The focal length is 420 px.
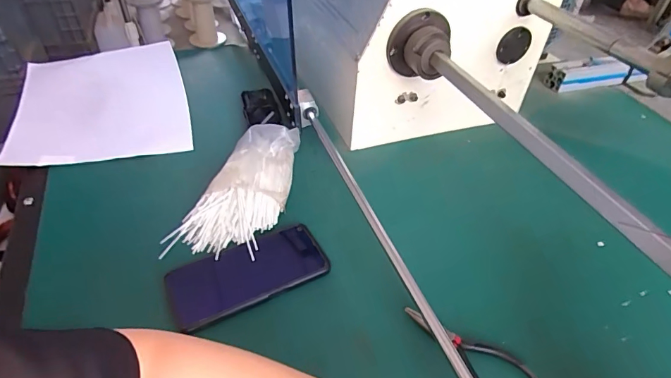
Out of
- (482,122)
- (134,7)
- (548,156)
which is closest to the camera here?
(548,156)

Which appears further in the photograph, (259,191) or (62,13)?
(62,13)

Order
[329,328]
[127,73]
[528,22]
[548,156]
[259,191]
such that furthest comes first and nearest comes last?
[127,73]
[528,22]
[259,191]
[329,328]
[548,156]

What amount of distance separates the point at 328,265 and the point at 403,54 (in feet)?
0.935

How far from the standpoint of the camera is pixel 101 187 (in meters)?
0.589

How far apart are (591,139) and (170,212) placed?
0.714m

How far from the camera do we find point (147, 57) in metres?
0.822

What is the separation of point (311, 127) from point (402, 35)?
191mm

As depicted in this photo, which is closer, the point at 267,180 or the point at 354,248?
the point at 354,248

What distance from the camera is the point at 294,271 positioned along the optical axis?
1.489 feet

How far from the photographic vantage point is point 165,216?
613mm

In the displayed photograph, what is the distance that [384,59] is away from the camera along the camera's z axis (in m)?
0.549

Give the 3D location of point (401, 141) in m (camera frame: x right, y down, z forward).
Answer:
(0.102, -0.074, 0.651)

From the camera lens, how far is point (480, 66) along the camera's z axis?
0.629 m

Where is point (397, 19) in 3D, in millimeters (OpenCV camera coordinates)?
(77, -212, 524)

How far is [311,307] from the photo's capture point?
1.483 feet

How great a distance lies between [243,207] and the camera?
498 mm

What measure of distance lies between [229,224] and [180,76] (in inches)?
16.63

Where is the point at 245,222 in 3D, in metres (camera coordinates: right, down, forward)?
(-0.105, 0.039, 0.487)

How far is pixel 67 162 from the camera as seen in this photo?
0.575 m

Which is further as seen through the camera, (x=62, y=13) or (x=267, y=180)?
(x=62, y=13)

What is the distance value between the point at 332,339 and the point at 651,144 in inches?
25.66

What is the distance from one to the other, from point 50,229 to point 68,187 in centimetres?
6.3
